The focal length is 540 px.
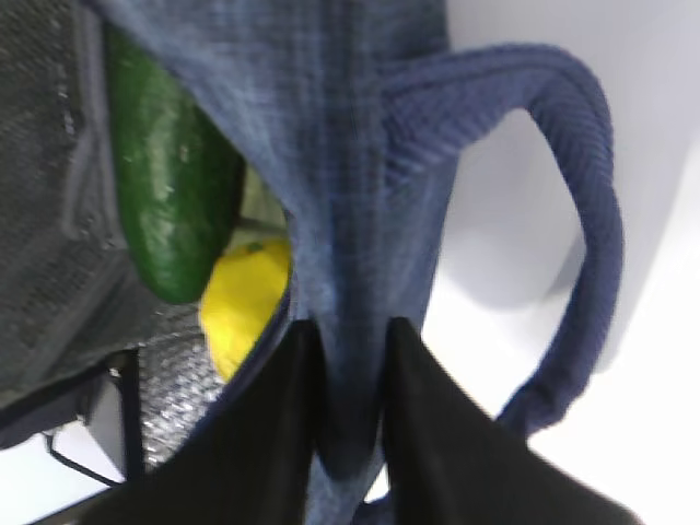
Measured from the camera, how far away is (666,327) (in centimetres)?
17.4

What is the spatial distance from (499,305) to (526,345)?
18 mm

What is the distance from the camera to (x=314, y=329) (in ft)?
0.354

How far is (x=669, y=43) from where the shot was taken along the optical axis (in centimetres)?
16.8

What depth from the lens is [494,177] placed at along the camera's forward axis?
207 millimetres

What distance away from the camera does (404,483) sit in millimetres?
83

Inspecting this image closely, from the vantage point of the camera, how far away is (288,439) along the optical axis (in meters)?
0.074

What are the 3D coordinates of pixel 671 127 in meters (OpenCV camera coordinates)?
(0.100, -0.036, 0.170)

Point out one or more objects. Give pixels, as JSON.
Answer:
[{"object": "cucumber", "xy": [170, 197]}, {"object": "lemon", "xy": [243, 312]}]

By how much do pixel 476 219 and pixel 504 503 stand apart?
0.547 ft

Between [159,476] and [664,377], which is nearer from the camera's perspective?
[159,476]

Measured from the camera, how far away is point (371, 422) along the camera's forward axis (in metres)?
0.108

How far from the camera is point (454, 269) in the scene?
22.8 cm

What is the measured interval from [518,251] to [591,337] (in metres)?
0.042

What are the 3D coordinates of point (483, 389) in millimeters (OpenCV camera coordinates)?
(55, 62, 226)

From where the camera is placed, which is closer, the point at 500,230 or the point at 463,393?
the point at 463,393

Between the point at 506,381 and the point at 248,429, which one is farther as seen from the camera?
the point at 506,381
